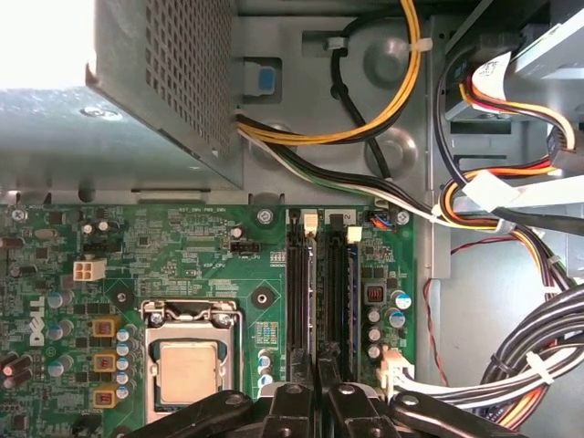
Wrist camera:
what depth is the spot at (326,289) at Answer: 18.0 centimeters
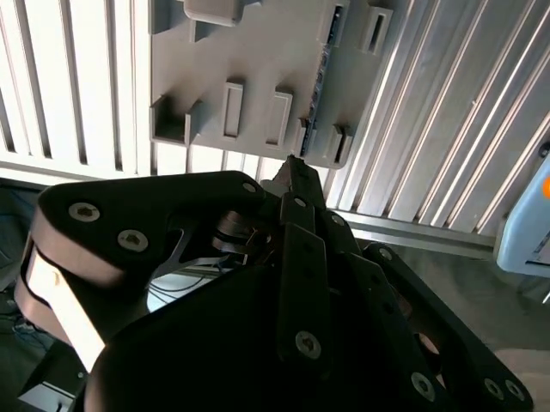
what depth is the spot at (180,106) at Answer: 34.3 centimeters
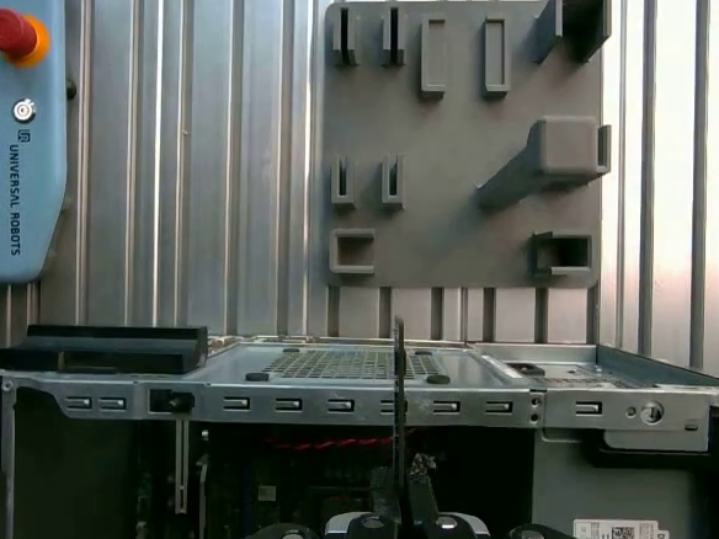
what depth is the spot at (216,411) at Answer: 20.5 centimeters
